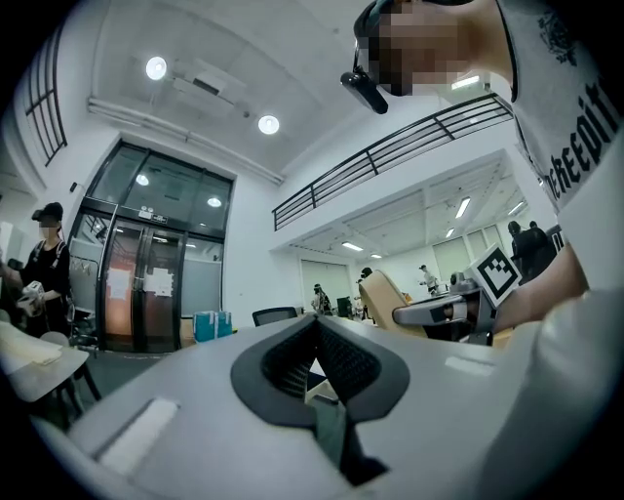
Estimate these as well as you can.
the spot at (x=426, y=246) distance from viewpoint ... 5.82 meters
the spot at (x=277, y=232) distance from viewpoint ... 3.79 meters
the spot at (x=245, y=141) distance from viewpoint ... 3.63 meters
